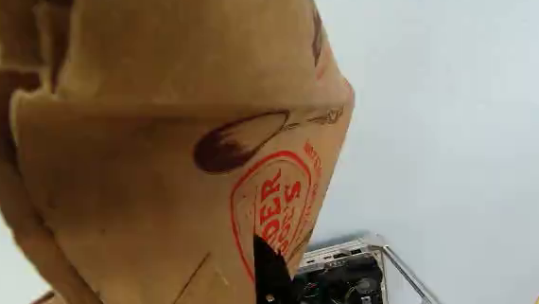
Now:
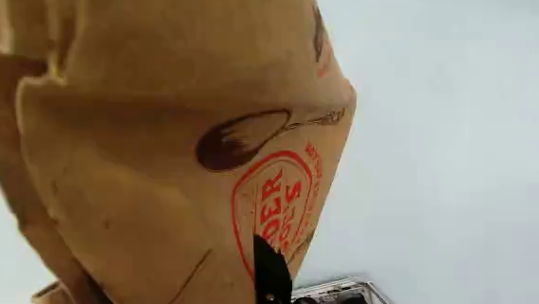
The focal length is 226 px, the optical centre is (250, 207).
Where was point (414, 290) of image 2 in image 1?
[428, 244]
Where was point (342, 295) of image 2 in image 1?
[351, 260]
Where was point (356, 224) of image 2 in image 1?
[371, 175]
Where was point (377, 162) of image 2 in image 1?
[410, 88]
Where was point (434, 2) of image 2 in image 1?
out of view
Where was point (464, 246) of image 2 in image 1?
[494, 194]
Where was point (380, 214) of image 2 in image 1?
[403, 160]
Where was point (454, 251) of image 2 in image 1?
[481, 200]
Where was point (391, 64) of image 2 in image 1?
out of view
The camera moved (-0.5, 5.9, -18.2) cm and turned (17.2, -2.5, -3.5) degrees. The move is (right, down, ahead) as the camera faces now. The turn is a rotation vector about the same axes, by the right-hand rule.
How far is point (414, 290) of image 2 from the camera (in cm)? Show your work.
Match in image 1: (428, 244)
Lens distortion: small
Corrected for the turn = (428, 244) rotated by (-17.2, 2.5, 3.5) degrees = (461, 336)
Parallax in x = 461 - 414 = 47 px
Pixels from centre = 461 - 250 = 211 px
Depth = (focal length · move right - pixels from centre · move ahead) / parallax = (226 · (-0.5) - 211 · (-18.2)) / 47 = (-113 - (-3840.2)) / 47 = 3727.2 / 47 = 79.3 cm
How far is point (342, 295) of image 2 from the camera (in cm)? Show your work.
Match in image 1: (351, 260)
Lens distortion: small
Corrected for the turn = (351, 260) rotated by (-17.2, 2.5, 3.5) degrees = (372, 350)
Parallax in y = 350 - 295 = 55 px
Pixels from centre = 350 - 207 = 143 px
Depth = (focal length · move down - pixels from centre · move ahead) / parallax = (226 · 5.9 - 143 · (-18.2)) / 55 = (1333.4 - (-2602.6)) / 55 = 3936 / 55 = 71.6 cm
